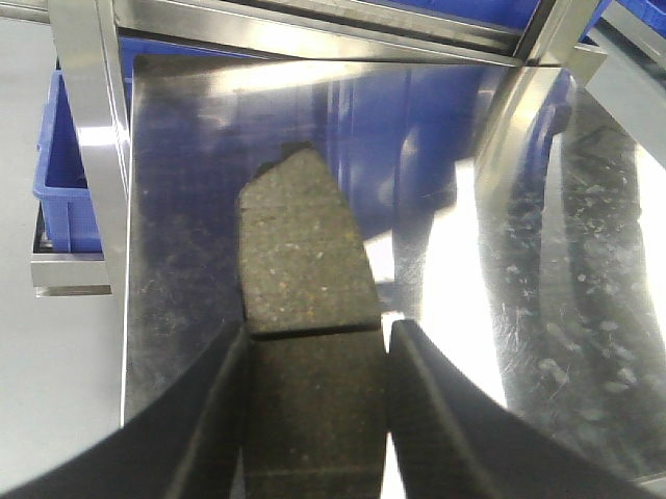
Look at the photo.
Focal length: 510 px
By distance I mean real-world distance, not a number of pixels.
Q: distance between the spot at pixel (105, 59) and the spot at pixel (54, 482)?
599 millimetres
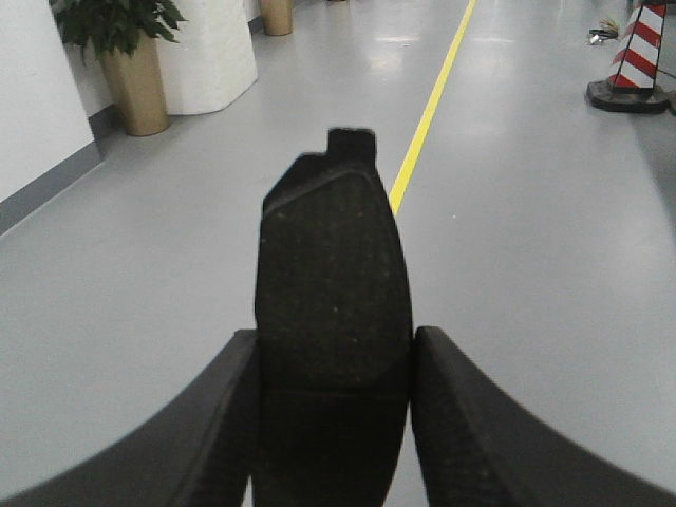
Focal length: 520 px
Q: distance between the spot at pixel (562, 67) and the spot at pixel (68, 24)?
2855 millimetres
